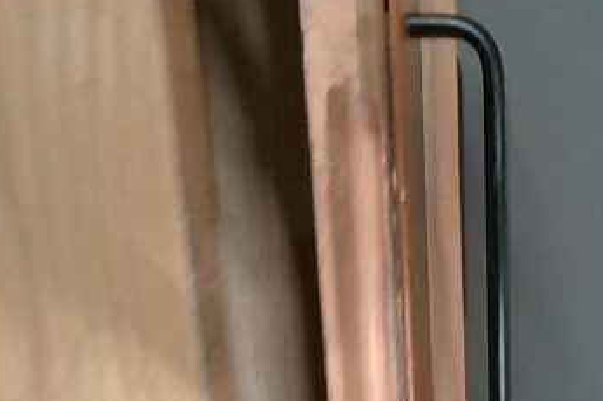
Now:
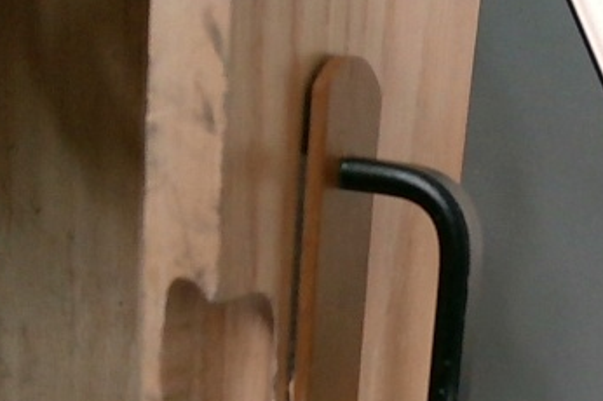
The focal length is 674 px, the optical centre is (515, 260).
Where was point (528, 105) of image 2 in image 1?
[547, 11]
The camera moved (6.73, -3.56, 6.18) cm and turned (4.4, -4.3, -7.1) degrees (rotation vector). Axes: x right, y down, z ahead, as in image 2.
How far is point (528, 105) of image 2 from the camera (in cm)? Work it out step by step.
Same point in image 1: (547, 11)
Lens distortion: small
Without the rotation = (547, 11) rotated by (-4.4, 4.3, 7.1) degrees = (623, 75)
Disparity in x = 623 - 528 = 95 px
Pixels from centre = 623 - 515 = 108 px
Depth = (focal length * move right - pixels from centre * move ahead) / disparity = (674 * 6.73 - 108 * 6.18) / 95 = (4536.02 - 667.44) / 95 = 3868.58 / 95 = 40.7 cm
